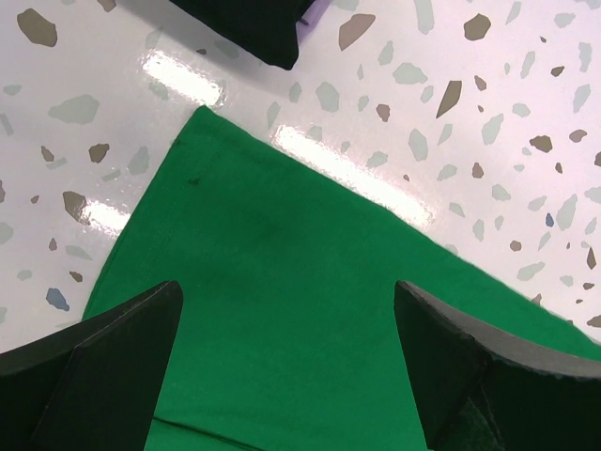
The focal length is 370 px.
The gap from the gripper tips to the green cloth at pixel x=286, y=263 is around 3.2 inches.
